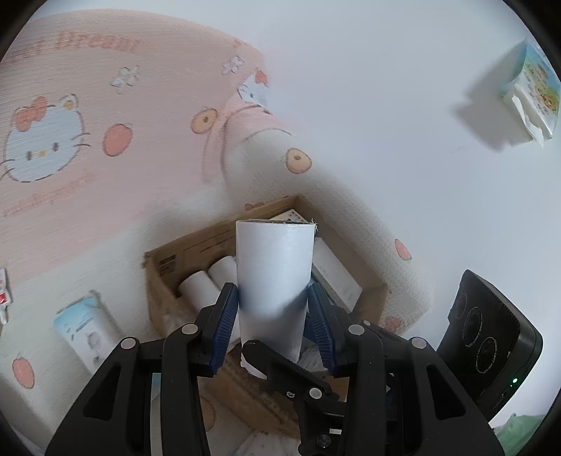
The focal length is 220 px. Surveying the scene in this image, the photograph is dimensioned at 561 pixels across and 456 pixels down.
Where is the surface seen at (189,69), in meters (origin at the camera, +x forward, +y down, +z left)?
(0.337, -0.351, 0.191)

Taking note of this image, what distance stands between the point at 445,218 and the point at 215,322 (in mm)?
466

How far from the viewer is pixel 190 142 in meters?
0.45

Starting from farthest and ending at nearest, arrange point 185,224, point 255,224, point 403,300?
point 185,224 → point 403,300 → point 255,224

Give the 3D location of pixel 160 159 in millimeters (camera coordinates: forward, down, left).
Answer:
(416, -165, 264)

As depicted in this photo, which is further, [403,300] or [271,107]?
[271,107]

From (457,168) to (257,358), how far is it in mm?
482

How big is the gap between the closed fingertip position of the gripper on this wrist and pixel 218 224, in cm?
15.4

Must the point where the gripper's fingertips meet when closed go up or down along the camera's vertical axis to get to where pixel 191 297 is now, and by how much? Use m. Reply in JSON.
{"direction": "down", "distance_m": 0.046}

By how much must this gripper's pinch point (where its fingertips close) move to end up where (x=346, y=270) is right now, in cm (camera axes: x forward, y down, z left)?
(24.7, 3.5, -12.6)

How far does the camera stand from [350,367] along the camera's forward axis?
2.55 inches

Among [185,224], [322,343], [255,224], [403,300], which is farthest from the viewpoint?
[185,224]

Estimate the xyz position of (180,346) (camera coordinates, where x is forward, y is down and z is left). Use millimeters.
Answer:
(67, 43, 37)

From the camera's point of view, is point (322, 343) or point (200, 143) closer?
point (322, 343)

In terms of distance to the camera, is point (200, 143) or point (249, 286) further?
point (200, 143)

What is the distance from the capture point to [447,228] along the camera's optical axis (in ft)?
1.15

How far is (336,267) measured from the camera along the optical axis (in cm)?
36.7

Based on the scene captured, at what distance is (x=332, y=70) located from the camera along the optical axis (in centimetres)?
39.9

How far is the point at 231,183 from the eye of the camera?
495mm

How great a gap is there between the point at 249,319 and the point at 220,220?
418mm

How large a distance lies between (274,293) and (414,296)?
343mm

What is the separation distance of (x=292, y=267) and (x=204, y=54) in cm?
49.9

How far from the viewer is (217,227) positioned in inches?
10.22

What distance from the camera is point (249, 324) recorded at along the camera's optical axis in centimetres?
11.8

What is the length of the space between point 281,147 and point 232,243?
23.0cm

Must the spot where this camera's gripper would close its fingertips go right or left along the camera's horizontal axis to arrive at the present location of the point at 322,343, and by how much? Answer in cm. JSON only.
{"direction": "right", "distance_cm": 1.9}

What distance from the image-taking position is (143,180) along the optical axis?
0.40 m
